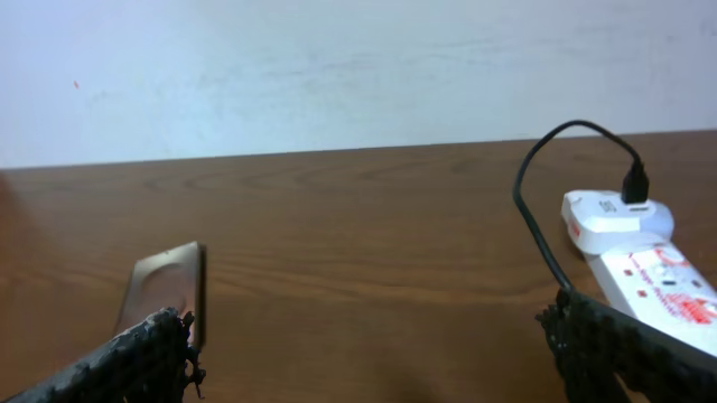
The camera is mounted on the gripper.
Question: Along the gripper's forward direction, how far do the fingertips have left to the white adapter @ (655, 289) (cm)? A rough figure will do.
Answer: Approx. 14 cm

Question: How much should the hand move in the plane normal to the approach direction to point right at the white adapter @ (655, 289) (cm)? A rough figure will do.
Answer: Right by 22 cm / down by 10 cm

